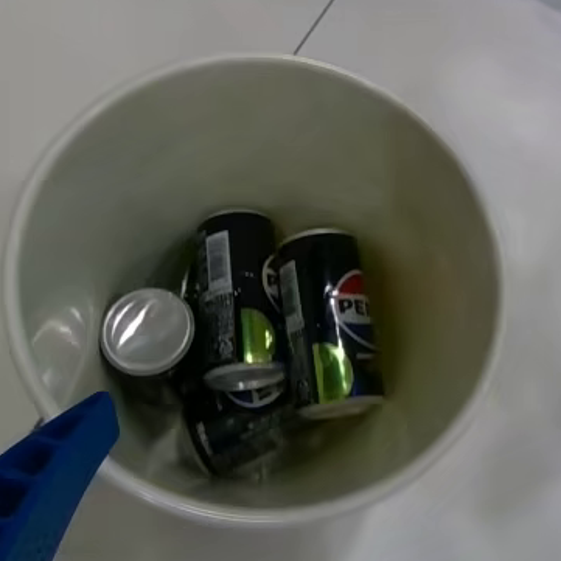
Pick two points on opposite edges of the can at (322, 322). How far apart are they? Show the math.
True size ~ 4.6 cm
Opposite edges: (286, 329), (371, 315)
Size in pixels = sqrt((371 - 286)**2 + (329 - 315)**2) = 86 px
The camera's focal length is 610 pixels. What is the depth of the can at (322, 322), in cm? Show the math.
Depth = focal length * true size / size in pixels = 610 * 4.6 / 86 = 32.6 cm
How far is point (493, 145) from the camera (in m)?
0.595
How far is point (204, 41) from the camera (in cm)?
57.0
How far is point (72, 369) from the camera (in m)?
0.272
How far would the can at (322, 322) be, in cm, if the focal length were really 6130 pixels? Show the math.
Depth = focal length * true size / size in pixels = 6130 * 4.6 / 86 = 327.9 cm
